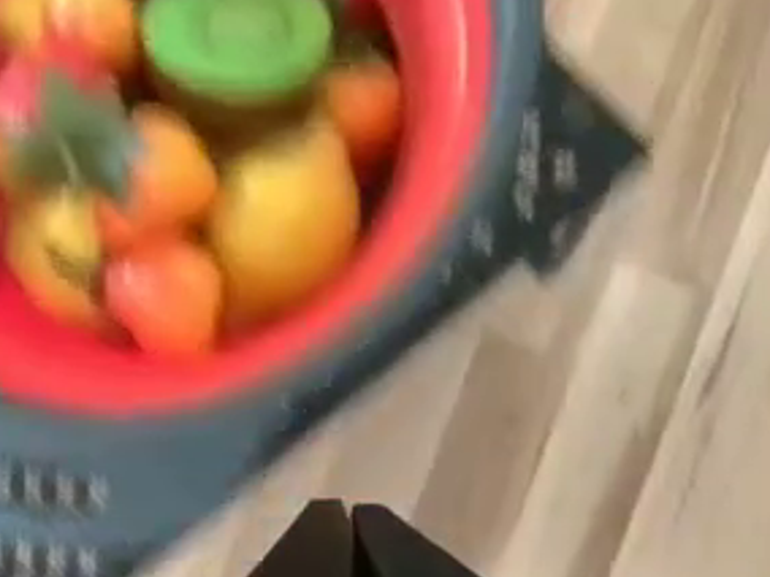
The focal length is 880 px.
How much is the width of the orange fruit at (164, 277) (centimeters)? 3.1 centimeters or so.
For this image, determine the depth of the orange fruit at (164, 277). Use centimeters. Its depth is about 22.8 centimeters.
